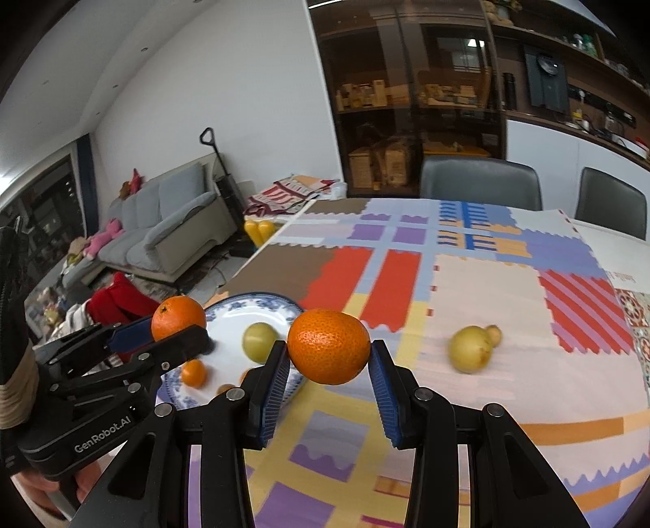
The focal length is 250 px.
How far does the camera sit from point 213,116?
1.568 meters

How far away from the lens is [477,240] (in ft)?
1.370

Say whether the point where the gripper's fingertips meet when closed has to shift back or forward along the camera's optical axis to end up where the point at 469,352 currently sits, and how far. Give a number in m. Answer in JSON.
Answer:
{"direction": "forward", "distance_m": 0.079}

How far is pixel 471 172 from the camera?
556mm

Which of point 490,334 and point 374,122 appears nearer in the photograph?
point 490,334

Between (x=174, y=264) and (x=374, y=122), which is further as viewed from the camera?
(x=174, y=264)

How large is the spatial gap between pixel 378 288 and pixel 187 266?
1859mm

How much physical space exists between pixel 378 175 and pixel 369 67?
25.07 inches

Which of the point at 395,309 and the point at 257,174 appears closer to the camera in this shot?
the point at 395,309

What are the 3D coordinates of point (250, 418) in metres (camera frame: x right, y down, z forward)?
(-0.024, 0.042, 0.066)

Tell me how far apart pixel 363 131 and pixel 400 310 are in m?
1.218

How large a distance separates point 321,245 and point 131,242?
2622 mm

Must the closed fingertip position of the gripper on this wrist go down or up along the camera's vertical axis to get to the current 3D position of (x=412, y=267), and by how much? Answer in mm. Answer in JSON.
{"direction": "up", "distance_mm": 57}

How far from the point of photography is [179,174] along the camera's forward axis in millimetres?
1864

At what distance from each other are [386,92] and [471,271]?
110.3cm

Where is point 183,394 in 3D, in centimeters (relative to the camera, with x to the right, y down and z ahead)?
(-18.1, 14.2, 25.0)

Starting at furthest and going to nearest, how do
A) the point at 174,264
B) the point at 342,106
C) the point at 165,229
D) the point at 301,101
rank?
the point at 174,264, the point at 165,229, the point at 301,101, the point at 342,106

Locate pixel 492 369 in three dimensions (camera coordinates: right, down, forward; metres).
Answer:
(0.181, 0.099, 0.221)

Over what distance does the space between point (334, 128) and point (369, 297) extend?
1099mm

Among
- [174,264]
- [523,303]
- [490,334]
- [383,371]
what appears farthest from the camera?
[174,264]

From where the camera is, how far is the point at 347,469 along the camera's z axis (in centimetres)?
17.9

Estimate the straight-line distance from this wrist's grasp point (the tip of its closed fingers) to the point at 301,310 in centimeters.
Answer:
21.2

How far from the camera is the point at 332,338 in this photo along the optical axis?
0.337 feet

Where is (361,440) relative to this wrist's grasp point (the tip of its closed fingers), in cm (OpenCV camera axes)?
(2.9, 11.4, 7.1)

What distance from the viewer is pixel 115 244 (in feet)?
7.303

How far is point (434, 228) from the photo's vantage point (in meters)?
0.474

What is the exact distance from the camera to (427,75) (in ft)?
3.017
